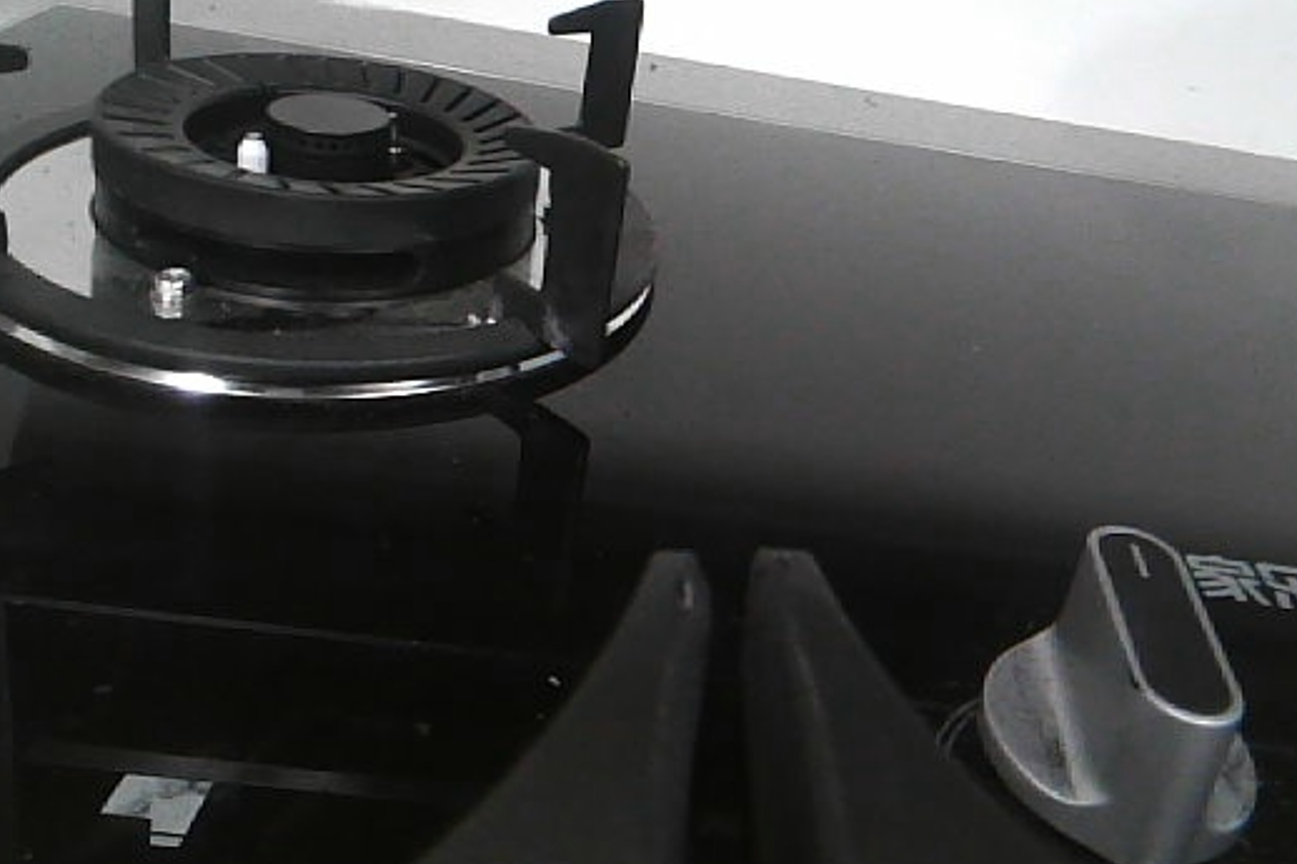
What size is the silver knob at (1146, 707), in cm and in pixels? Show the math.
Physical size ≈ 3.8 cm
Edges: (1055, 830), (1211, 622)
Apparent size = √((1211 − 1055)² + (830 − 622)²) = 260 px
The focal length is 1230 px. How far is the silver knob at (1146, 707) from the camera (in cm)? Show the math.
Depth = focal length × physical size / apparent size = 1230 × 3.8 / 260 = 18.0 cm
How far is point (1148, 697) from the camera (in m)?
0.167
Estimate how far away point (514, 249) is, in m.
0.316
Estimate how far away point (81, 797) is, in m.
0.170
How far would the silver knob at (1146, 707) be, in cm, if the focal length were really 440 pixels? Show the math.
Depth = focal length × physical size / apparent size = 440 × 3.8 / 260 = 6.4 cm
